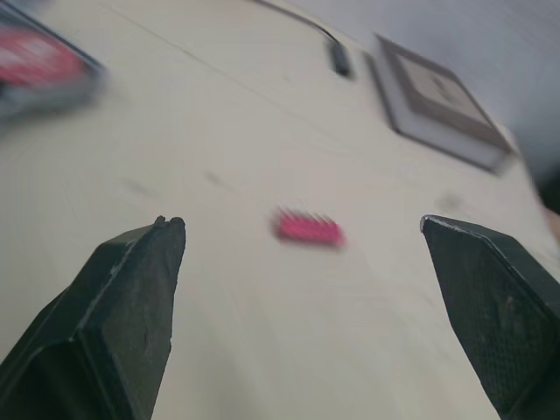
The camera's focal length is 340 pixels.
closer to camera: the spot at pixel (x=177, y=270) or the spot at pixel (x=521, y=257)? The spot at pixel (x=521, y=257)
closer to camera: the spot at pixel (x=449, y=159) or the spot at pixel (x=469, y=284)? The spot at pixel (x=469, y=284)
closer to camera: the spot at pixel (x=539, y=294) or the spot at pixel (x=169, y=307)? The spot at pixel (x=539, y=294)
